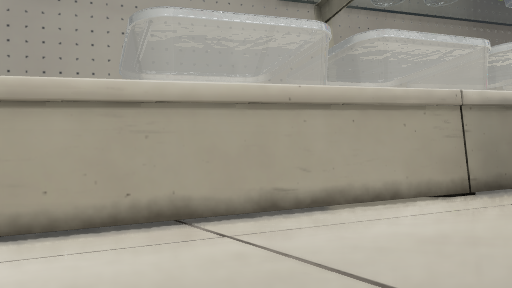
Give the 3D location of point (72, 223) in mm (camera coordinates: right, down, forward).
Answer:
(-211, 91, 476)

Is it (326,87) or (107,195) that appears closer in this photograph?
(107,195)

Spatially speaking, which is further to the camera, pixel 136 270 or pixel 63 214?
pixel 63 214

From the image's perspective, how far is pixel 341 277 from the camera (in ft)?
0.622

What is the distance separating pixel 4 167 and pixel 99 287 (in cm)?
32.9

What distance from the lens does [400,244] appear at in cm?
26.8

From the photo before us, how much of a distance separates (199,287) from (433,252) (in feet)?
0.441

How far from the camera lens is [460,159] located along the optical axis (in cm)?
70.2

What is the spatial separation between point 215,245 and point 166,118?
0.826 feet

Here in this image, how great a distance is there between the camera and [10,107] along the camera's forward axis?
466 millimetres

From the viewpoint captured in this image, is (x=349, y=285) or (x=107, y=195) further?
(x=107, y=195)

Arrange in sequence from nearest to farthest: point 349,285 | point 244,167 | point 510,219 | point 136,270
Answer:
point 349,285, point 136,270, point 510,219, point 244,167

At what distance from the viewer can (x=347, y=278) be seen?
0.187 meters

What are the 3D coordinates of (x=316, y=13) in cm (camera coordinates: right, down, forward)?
(16.4, -35.4, 112.2)

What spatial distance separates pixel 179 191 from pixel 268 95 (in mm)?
180

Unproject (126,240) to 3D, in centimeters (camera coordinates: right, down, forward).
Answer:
(-12.2, 9.1, 38.9)

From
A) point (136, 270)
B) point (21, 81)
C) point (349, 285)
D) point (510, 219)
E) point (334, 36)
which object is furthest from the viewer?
point (334, 36)

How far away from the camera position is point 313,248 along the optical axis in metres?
0.275

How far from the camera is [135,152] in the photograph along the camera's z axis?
51.0cm

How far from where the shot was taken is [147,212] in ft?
1.664

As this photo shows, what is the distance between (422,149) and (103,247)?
52.1cm

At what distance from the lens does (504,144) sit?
74.5 cm

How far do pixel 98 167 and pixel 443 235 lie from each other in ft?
1.243
